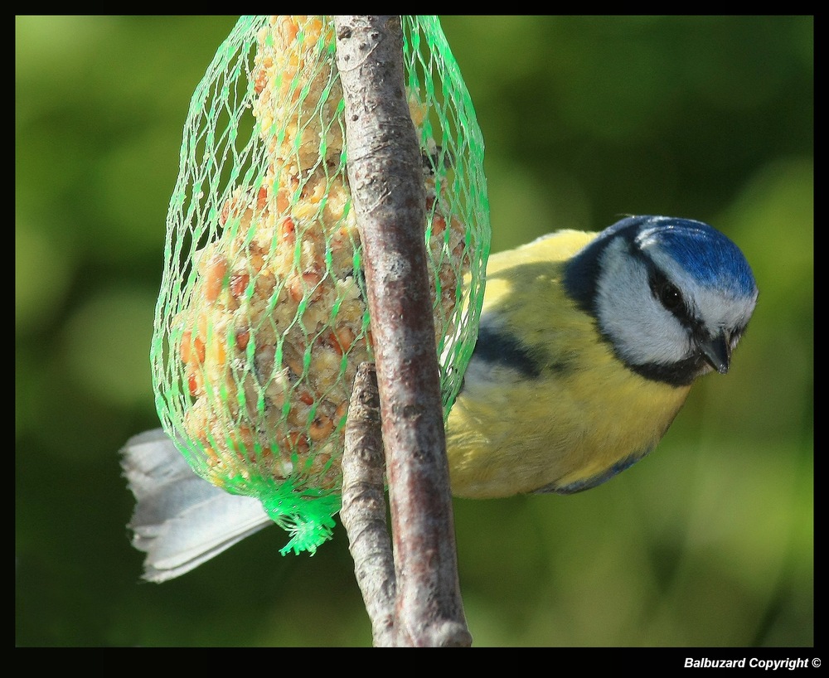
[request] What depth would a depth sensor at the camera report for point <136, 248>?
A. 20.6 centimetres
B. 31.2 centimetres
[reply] B. 31.2 centimetres
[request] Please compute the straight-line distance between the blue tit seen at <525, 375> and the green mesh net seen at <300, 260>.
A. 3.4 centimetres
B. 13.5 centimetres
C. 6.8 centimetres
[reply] C. 6.8 centimetres
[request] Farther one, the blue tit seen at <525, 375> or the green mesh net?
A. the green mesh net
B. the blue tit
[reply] B. the blue tit
